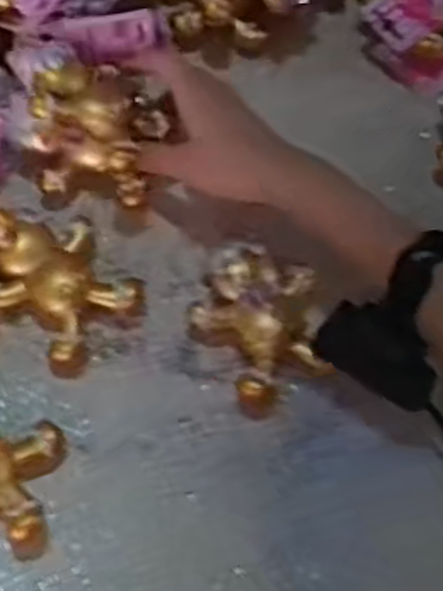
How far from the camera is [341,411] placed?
0.61m

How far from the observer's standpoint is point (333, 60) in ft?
2.50

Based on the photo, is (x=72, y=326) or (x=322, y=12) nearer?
(x=72, y=326)

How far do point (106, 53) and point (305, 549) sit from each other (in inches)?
13.28

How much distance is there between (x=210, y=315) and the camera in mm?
616

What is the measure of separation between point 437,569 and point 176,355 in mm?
190

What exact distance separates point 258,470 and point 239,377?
0.182 feet

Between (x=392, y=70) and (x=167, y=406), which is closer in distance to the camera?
(x=167, y=406)

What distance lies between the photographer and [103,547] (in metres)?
0.58

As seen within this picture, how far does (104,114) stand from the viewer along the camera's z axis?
62.1 cm

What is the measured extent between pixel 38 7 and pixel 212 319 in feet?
0.83

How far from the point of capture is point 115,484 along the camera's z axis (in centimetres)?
59.0

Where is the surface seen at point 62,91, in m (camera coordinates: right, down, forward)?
(-0.102, -0.130, 0.620)

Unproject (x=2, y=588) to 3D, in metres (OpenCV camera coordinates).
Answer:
(-0.124, 0.165, 0.573)

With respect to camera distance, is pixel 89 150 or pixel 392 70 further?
pixel 392 70

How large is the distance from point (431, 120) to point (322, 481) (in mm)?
272

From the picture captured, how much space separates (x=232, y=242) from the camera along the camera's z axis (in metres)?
0.64

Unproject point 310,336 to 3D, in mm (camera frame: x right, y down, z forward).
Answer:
(54, 24, 622)

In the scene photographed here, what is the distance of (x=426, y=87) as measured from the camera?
27.95 inches

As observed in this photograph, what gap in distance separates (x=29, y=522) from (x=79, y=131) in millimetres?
246

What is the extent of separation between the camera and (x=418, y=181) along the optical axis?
73.1 centimetres
